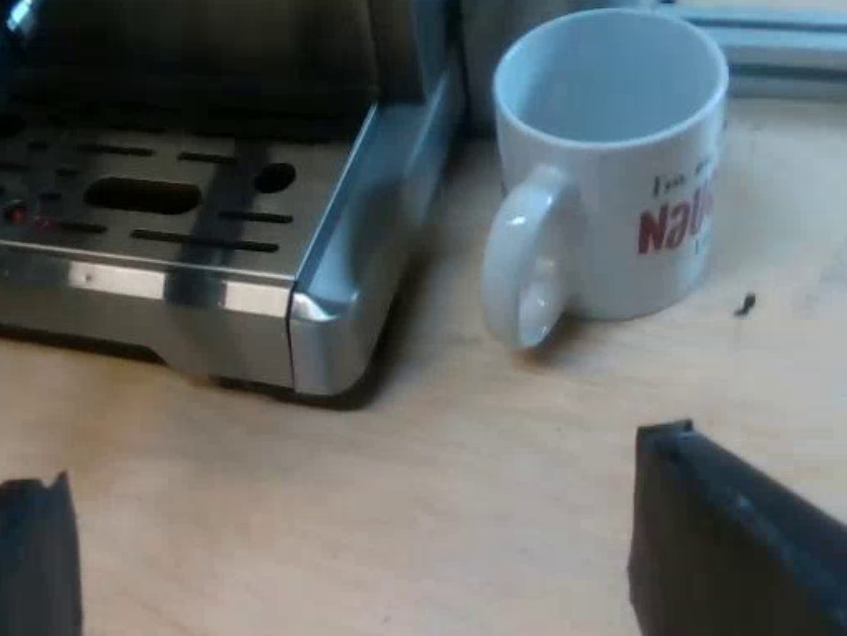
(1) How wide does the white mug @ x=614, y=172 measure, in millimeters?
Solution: about 76 mm
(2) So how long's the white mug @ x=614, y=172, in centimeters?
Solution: about 12.0 cm
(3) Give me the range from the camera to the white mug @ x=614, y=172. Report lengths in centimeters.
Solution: about 35.1 cm
